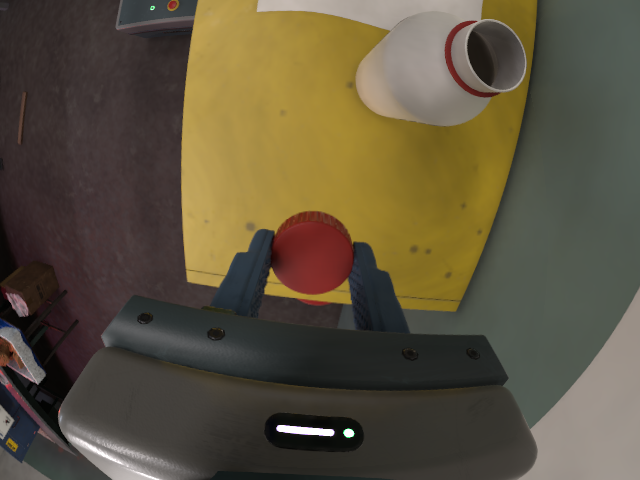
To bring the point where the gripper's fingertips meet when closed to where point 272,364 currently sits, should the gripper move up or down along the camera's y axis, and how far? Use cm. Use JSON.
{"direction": "down", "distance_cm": 2.2}

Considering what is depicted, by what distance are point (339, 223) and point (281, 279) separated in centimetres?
4.3

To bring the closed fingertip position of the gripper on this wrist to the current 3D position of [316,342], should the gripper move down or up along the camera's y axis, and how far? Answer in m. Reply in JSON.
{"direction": "down", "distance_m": 0.020}

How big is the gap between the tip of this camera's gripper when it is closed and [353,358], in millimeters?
100

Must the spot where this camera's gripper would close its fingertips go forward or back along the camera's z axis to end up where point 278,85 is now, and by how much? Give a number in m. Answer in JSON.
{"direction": "forward", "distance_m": 0.140}

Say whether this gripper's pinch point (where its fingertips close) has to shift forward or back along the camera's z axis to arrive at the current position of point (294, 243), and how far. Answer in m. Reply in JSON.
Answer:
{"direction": "back", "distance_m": 0.019}

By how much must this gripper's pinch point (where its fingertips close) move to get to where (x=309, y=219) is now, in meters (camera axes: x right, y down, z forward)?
(-0.001, -0.016, -0.022)

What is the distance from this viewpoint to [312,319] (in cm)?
161.1

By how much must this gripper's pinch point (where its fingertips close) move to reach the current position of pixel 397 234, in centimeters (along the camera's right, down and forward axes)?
(11.1, -1.4, 22.5)

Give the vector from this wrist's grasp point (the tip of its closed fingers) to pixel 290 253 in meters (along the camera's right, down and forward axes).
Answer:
(-0.011, 0.001, -0.017)

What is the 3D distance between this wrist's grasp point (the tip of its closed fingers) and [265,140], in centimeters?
22.0

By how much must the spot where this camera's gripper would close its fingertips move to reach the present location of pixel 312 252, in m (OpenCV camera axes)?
(0.001, 0.000, -0.017)

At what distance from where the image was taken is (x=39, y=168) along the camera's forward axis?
45.66 inches

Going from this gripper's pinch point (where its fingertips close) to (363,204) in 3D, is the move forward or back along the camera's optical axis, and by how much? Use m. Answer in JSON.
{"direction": "forward", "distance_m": 0.206}

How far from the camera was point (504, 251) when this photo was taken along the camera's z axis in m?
0.351

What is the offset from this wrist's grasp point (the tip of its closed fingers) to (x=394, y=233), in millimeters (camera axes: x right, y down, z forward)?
(106, -15, 224)

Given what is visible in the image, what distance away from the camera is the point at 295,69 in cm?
29.5

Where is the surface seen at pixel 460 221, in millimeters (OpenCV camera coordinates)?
(200, -26, 380)

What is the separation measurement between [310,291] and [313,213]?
4.2cm

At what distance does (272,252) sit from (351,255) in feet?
0.132
